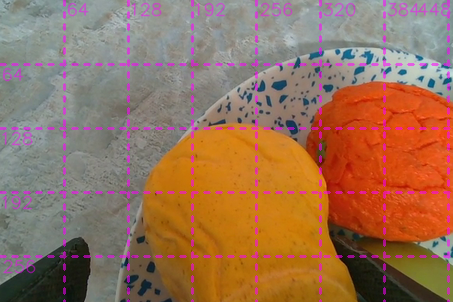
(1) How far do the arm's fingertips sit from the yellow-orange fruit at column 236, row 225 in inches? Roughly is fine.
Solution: From the end effector fingertips to the yellow-orange fruit at column 236, row 225 it is 1 in.
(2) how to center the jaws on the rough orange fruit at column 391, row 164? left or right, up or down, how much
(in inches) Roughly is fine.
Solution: The alignment correction needed for the rough orange fruit at column 391, row 164 in the tool frame is 2 in right and 1 in up.
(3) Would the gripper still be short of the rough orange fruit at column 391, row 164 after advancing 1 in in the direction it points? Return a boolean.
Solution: false
